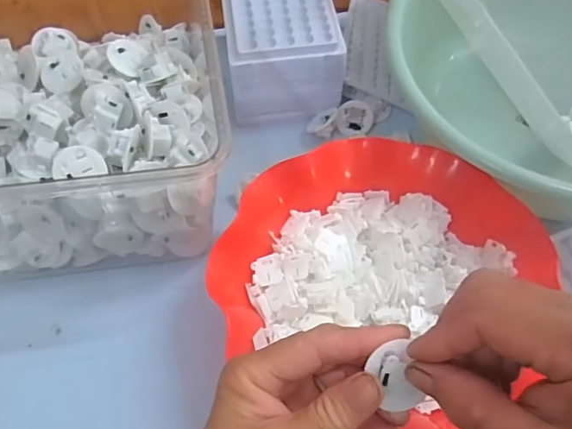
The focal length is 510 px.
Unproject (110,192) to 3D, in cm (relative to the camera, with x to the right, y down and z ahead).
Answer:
(-11.3, -1.3, 32.8)

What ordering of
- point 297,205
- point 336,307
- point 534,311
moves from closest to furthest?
point 534,311 < point 336,307 < point 297,205

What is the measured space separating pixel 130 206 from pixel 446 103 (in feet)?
0.999

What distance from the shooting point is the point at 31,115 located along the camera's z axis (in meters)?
0.353

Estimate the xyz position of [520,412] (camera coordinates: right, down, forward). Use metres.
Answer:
(0.085, 0.072, 0.179)

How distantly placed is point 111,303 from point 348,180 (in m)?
0.207

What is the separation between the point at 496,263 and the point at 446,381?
0.602 ft

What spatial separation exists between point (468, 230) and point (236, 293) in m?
0.178

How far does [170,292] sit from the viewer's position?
395 mm

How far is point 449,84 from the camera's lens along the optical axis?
0.473m

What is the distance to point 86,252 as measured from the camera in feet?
1.235

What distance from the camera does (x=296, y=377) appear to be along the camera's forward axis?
8.96 inches

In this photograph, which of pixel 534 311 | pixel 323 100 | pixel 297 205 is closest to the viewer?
pixel 534 311

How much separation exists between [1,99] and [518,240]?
0.373 m

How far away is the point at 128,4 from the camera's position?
528 mm

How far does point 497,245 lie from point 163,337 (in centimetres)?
25.4

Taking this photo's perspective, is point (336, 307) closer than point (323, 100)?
Yes

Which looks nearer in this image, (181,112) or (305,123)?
(181,112)

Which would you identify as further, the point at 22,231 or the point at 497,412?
the point at 22,231

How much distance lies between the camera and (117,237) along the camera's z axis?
348mm

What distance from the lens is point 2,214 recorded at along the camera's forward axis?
1.141ft

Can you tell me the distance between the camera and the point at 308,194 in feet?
1.288

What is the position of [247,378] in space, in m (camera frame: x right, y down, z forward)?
(-0.018, 0.075, 0.226)
